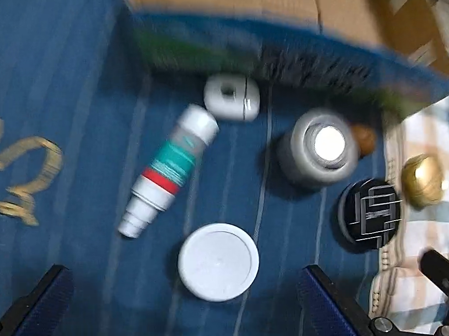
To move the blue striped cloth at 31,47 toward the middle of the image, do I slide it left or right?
Right
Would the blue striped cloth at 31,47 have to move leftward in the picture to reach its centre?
No
